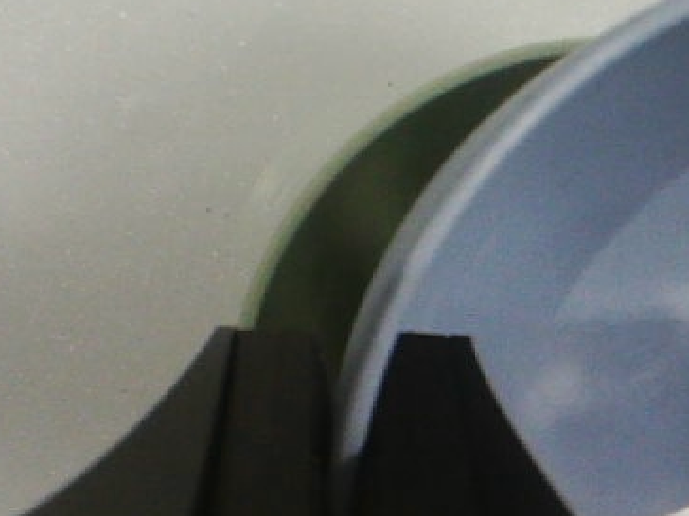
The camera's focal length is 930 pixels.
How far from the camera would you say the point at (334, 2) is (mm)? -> 208
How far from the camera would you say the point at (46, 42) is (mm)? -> 202
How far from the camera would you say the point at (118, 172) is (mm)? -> 208
